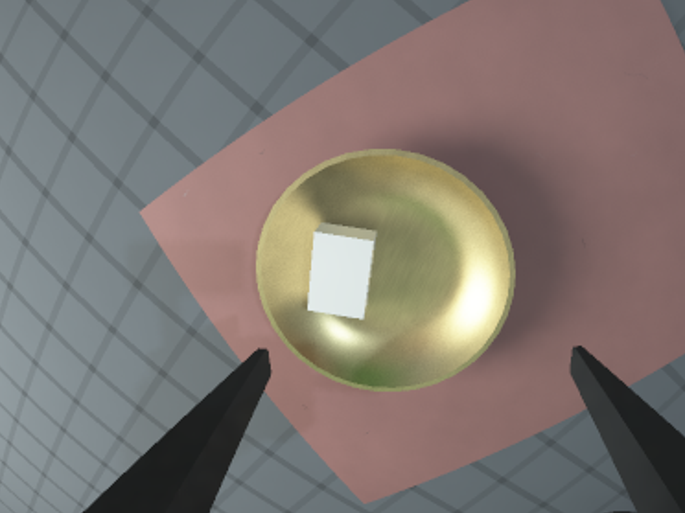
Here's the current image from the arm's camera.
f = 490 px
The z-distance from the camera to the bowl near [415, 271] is 27cm.
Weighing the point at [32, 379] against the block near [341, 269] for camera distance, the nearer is the block near [341, 269].
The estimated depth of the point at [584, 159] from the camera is 24cm.
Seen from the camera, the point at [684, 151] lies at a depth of 23cm.
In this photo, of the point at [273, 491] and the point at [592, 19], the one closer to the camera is the point at [592, 19].
